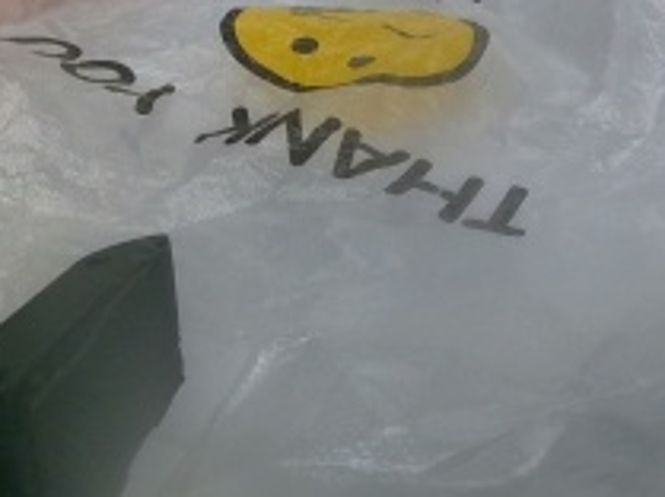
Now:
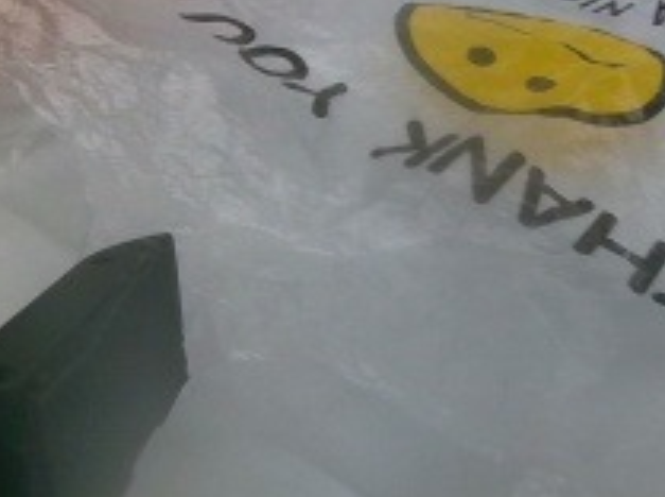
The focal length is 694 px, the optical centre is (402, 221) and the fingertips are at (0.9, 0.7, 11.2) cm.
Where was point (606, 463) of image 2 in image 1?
[422, 372]
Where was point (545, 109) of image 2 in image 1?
[361, 80]
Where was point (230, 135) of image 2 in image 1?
[44, 134]
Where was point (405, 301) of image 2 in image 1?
[220, 257]
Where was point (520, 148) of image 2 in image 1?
[336, 114]
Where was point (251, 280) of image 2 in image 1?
[62, 259]
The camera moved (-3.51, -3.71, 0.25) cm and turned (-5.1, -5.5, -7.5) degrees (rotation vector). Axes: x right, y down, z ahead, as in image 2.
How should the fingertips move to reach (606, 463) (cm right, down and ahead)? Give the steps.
In image 1: (422, 372)
Lens distortion: small
Corrected for the turn = (422, 372) rotated by (5.1, 5.5, 7.5) degrees = (472, 315)
Disparity in y = 315 − 463 = -148 px
Pixels from centre = 315 − 221 = 94 px
Depth = (focal length × move down − pixels from centre × move ahead) / disparity = (694 × (-3.71) − 94 × 0.25) / (-148) = (-2574.74 − 23.5) / (-148) = -2598.24 / (-148) = 17.6 cm
Right of the camera = (x − centre x) × depth / focal length = (606 − 402) × 17.6 / 694 = 5.2 cm
Down from the camera = (y − centre y) × depth / focal length = (463 − 221) × 17.6 / 694 = 6.1 cm
Offset = (right, down, depth) − fingertips = (5.2, 6.1, 17.6) − (0.9, 0.7, 11.2) = (4.3, 5.4, 6.4) cm
Between the fingers? no
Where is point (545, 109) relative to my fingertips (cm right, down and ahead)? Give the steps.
In image 1: (361, 80)
Lens distortion: small
Corrected for the turn = (361, 80) rotated by (5.1, 5.5, 7.5) degrees = (451, 15)
Disparity in x = 451 − 545 = -94 px
Pixels from centre = 451 − 402 = 49 px
Depth = (focal length × move right − pixels from centre × move ahead) / disparity = (694 × (-3.51) − 49 × 0.25) / (-94) = (-2435.94 − 12.25) / (-94) = -2448.19 / (-94) = 26.0 cm
Right of the camera = (x − centre x) × depth / focal length = (545 − 402) × 26.0 / 694 = 5.4 cm
Down from the camera = (y − centre y) × depth / focal length = (109 − 221) × 26.0 / 694 = -4.2 cm
Offset = (right, down, depth) − fingertips = (5.4, -4.2, 26.0) − (0.9, 0.7, 11.2) = (4.5, -4.9, 14.8) cm
Between the fingers? no
